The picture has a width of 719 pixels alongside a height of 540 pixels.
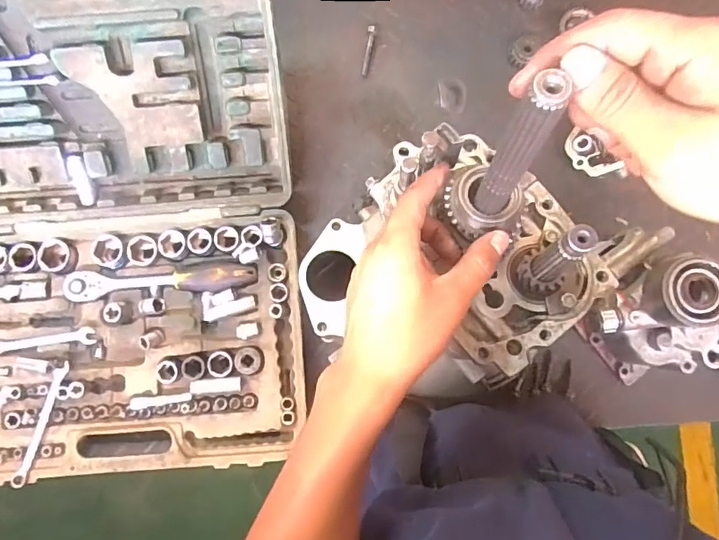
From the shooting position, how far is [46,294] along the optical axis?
660 millimetres

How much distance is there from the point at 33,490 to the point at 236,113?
3.969 ft

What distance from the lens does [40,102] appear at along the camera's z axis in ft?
2.049

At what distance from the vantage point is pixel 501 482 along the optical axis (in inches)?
14.78

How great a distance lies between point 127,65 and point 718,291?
73.0 centimetres

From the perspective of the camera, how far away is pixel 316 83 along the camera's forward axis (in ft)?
2.449

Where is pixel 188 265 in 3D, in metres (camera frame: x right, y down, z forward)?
(-0.228, -0.006, 0.659)

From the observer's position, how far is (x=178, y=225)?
2.171ft

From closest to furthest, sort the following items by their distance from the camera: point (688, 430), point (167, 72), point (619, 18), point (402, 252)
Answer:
point (619, 18) → point (402, 252) → point (167, 72) → point (688, 430)

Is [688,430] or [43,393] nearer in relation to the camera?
[43,393]

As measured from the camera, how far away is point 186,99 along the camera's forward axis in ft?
2.077

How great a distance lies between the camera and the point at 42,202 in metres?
0.681

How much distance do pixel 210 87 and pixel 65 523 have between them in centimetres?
124.4

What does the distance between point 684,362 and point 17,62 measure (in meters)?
0.887

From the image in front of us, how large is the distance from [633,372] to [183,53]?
70.6 cm

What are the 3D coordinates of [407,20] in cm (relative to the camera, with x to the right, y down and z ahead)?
(7.3, -37.8, 75.2)

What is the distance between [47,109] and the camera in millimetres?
629

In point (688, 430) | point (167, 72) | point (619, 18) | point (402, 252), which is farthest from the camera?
point (688, 430)

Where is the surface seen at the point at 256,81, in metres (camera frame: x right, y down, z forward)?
(-0.131, -0.238, 0.628)

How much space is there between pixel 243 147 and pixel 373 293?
0.428 m

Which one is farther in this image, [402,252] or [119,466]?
[119,466]

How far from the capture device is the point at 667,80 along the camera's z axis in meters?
0.204

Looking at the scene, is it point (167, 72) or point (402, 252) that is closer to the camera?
point (402, 252)
